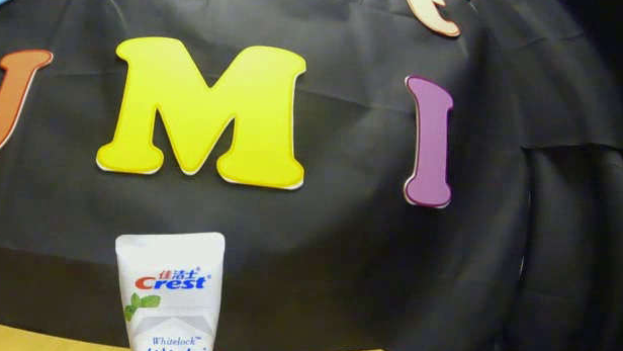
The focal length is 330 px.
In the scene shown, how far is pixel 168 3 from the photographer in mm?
540

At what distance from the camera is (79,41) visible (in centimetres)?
45.5

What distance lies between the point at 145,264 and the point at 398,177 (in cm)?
60.8

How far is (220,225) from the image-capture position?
0.482 m

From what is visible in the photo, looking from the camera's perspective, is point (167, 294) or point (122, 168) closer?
point (167, 294)

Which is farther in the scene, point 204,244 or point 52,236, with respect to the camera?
point 52,236

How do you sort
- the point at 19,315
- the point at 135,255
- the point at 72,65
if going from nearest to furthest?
the point at 135,255
the point at 19,315
the point at 72,65

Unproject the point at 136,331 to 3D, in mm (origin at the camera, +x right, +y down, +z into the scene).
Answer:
(-60, 65, 92)

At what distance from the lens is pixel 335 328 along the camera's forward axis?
0.569 metres

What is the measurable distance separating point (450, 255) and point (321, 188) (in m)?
0.411

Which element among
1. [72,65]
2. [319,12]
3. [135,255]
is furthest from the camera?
[319,12]

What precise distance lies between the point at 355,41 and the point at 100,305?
2.578 ft

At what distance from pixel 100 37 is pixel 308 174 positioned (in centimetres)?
48.2

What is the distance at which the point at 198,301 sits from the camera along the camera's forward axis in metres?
0.101

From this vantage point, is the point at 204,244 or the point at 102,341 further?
the point at 102,341

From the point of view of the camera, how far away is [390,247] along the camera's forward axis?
638 mm

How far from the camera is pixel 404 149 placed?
26.33 inches

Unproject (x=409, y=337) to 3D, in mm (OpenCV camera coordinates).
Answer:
(273, 400, 670)

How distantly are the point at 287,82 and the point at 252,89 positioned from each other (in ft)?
0.239

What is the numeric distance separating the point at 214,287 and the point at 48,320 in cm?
49.2

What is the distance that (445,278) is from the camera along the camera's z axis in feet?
2.352

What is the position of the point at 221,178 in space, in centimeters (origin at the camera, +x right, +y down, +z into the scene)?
(-14.0, 0.5, 49.7)

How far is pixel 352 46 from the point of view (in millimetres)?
677
